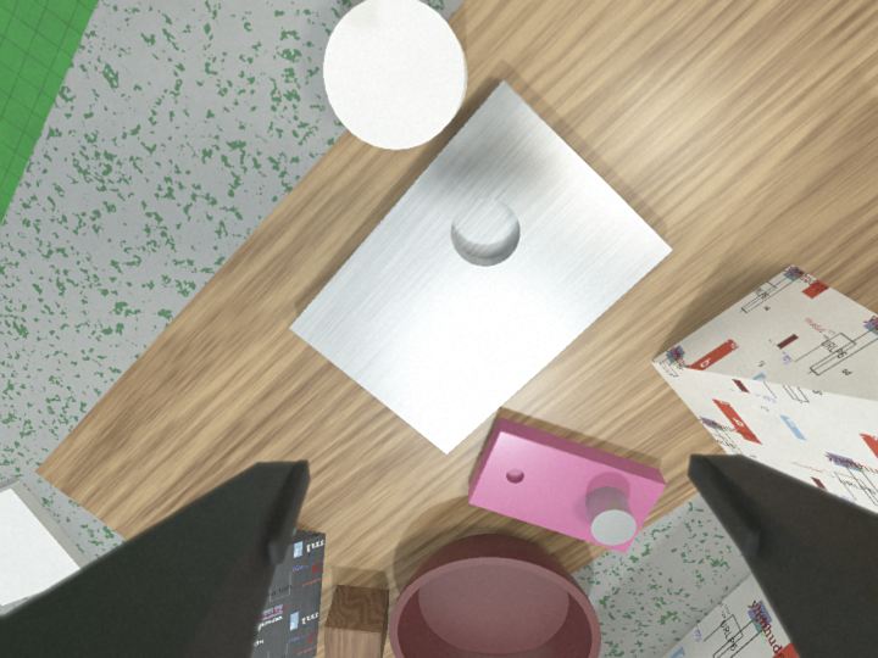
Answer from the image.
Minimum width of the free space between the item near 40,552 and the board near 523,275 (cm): 20
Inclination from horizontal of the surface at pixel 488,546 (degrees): 70
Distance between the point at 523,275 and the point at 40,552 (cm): 32
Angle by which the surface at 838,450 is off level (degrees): 62
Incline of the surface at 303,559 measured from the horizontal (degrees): 38
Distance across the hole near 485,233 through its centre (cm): 3
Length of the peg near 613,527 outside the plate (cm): 2
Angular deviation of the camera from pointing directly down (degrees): 23
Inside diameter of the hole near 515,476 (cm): 1
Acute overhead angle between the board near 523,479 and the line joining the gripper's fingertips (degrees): 19
